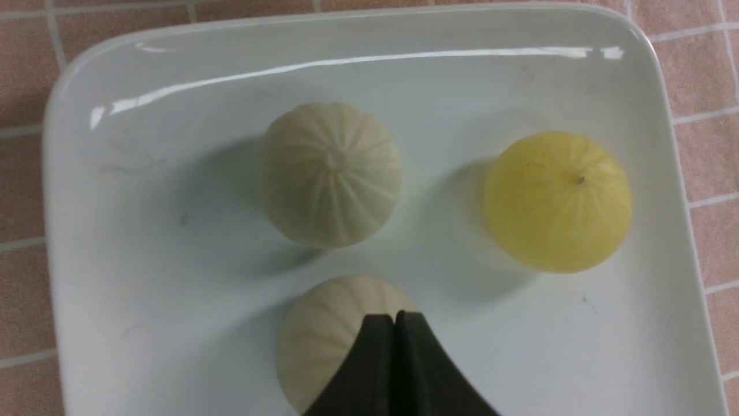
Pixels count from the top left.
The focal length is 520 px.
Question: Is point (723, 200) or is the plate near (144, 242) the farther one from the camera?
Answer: Point (723, 200) is farther.

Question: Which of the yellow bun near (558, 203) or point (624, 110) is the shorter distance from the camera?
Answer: Pretty sure it's the yellow bun near (558, 203).

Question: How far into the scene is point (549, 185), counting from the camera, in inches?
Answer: The camera is 7.1 inches from point (549, 185).

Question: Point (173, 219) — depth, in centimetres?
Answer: The camera is 19.2 centimetres from point (173, 219).

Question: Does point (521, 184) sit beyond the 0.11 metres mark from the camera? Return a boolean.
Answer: true

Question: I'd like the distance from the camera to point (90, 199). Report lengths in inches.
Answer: The depth is 7.0 inches.

